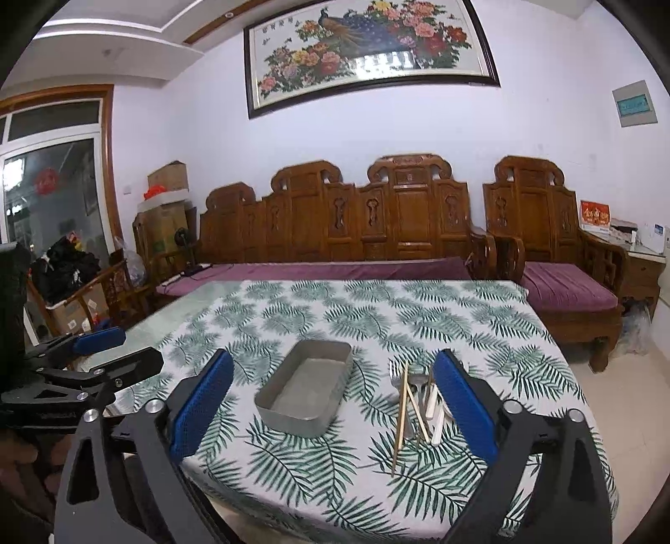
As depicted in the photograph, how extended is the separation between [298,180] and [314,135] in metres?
0.348

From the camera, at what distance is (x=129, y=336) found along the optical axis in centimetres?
72.5

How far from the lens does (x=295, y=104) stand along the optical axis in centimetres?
151.5

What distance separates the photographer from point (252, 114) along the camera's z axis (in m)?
1.626

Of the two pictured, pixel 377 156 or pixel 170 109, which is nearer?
pixel 377 156

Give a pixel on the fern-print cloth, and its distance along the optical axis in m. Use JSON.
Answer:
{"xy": [482, 327], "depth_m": 0.574}

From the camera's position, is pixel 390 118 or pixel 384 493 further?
pixel 390 118

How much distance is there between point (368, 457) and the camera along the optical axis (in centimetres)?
31.2

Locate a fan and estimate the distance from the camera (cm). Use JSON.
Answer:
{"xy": [182, 236], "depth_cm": 184.4}

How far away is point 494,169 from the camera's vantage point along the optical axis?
1.252 meters

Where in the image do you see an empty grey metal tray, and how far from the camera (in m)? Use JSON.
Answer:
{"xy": [305, 392], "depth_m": 0.460}

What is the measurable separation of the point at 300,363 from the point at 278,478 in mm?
277

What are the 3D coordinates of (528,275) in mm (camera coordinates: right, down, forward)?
(952, -35, 1000)

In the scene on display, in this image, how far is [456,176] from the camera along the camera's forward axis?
4.468 feet

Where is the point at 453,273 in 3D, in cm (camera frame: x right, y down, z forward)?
(61.0, -4.6, 121.8)

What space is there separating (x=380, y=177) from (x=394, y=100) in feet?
1.789

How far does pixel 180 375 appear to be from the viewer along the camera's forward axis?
52.5 centimetres

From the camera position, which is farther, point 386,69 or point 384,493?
point 386,69

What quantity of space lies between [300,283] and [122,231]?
1.998m

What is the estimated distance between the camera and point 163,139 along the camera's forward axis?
6.480 feet

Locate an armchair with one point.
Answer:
(557, 268)
